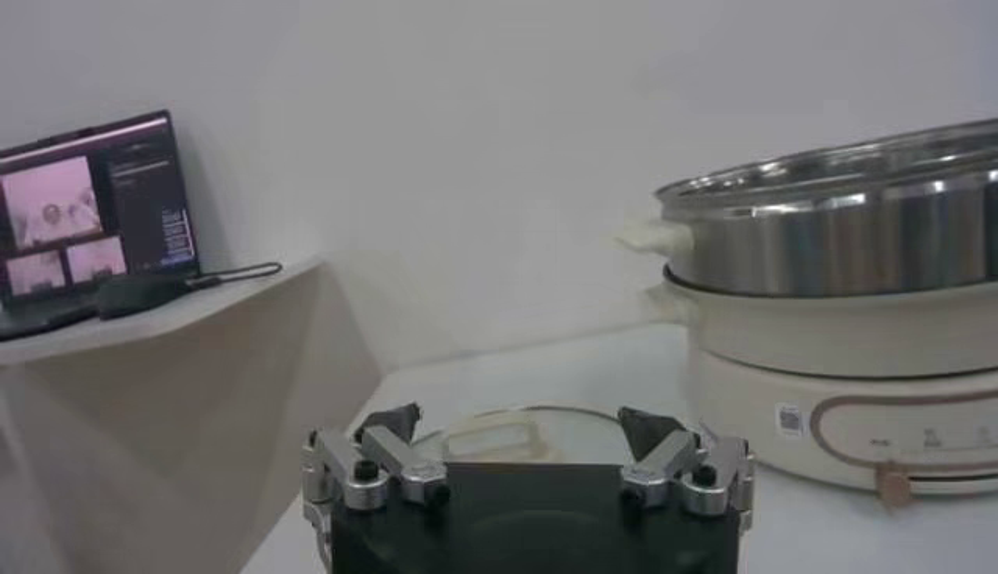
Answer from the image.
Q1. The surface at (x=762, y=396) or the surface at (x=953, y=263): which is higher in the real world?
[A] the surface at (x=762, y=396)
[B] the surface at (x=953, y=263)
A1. [B] the surface at (x=953, y=263)

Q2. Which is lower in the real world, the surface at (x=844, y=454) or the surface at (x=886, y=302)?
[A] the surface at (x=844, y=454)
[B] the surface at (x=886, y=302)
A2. [A] the surface at (x=844, y=454)

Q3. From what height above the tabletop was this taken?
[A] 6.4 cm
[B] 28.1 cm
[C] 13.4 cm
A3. [B] 28.1 cm

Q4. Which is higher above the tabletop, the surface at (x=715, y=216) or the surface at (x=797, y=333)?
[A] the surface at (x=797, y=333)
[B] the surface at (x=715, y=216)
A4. [B] the surface at (x=715, y=216)

